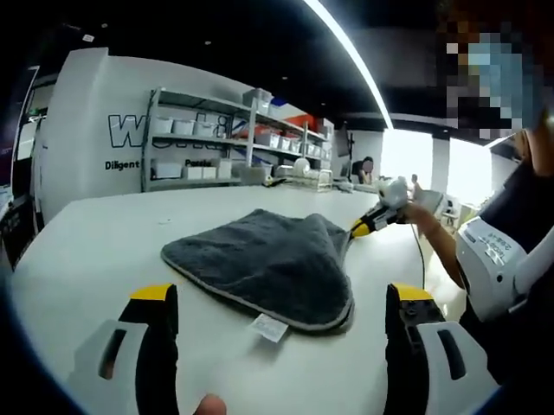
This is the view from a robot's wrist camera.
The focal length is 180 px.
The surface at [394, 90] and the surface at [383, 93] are 0.34 metres apart.
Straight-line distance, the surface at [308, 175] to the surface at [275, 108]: 2.31 metres.
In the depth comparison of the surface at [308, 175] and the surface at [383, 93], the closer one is the surface at [308, 175].
